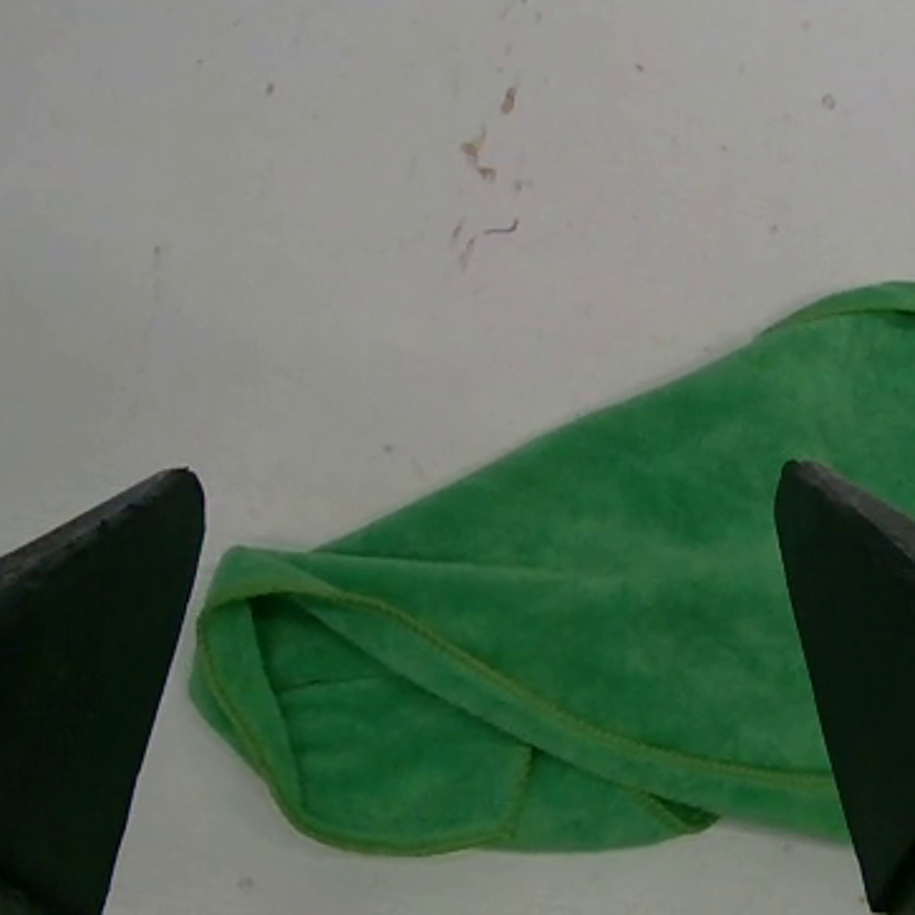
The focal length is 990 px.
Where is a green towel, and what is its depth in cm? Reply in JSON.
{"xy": [548, 656], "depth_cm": 34.1}
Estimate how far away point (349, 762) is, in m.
0.324
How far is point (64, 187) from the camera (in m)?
0.397
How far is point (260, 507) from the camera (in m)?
0.365
